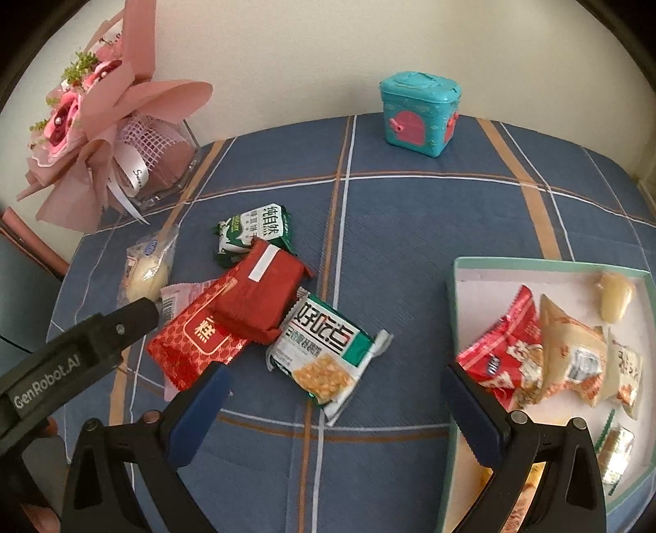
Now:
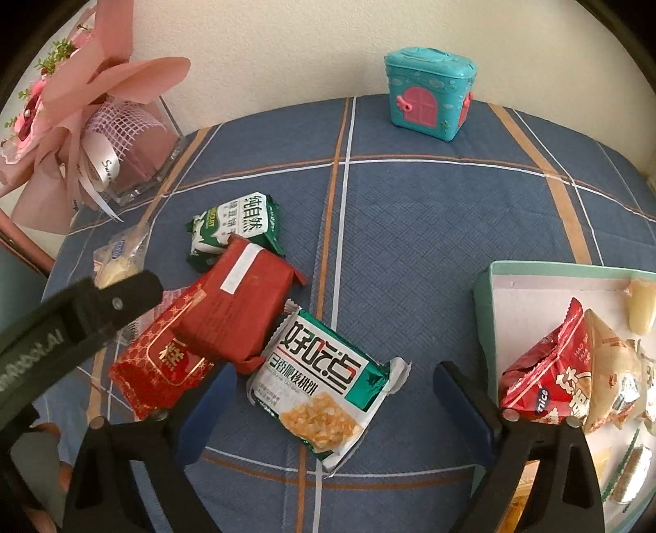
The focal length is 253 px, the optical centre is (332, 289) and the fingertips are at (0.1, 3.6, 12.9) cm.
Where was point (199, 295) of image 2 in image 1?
[231, 282]
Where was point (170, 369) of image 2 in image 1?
[203, 341]
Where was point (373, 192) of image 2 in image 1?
[367, 203]
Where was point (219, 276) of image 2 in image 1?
[247, 268]
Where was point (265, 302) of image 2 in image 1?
[282, 289]
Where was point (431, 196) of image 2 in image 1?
[414, 206]
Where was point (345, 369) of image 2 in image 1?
[342, 336]
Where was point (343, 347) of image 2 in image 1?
[341, 320]
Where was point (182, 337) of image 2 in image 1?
[217, 314]
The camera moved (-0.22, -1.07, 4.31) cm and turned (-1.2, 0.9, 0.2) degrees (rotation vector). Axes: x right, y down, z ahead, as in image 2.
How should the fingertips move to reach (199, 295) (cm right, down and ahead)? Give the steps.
Same point in image 1: (231, 282)
Lens distortion: too large to triangulate
Depth ≈ 11.4 cm
Right of the camera ≈ -6.7 cm
Down from the camera ≈ 0.3 cm
From the fingertips = (right, down, depth) - fingertips = (-6.7, 0.3, 11.4) - (0.1, 3.6, 12.9) = (-6.8, -3.3, -1.5) cm
If I closed now, would that point be between the fingertips? no
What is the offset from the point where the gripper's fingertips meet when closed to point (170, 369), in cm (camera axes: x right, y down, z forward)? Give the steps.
Same point in image 1: (203, 341)
Lens distortion: too large to triangulate
Depth ≈ 11.4 cm
Right of the camera ≈ -9.0 cm
Down from the camera ≈ 4.5 cm
From the fingertips = (right, down, depth) - fingertips = (-9.0, 4.5, 11.4) - (0.1, 3.6, 12.9) = (-9.1, 0.9, -1.5) cm
If I closed now, would that point be between the fingertips? no
